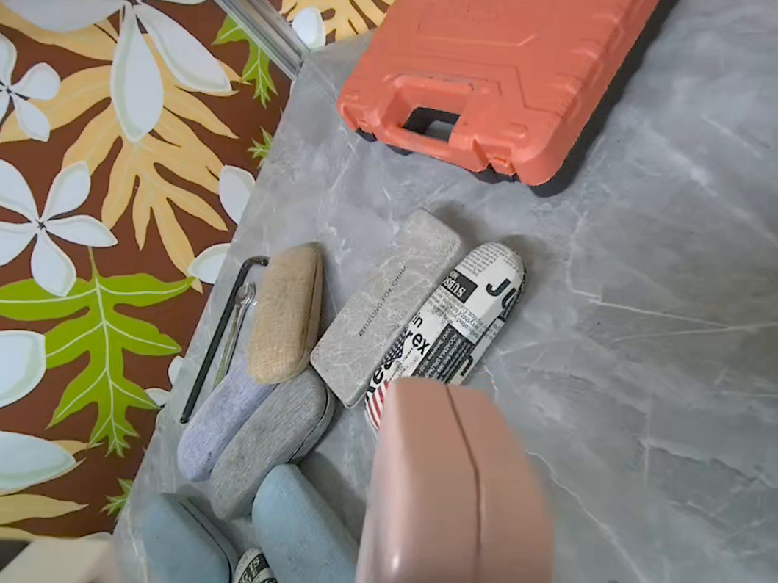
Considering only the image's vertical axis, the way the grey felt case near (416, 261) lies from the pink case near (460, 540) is up.
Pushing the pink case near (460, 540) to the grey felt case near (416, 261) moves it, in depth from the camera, farther
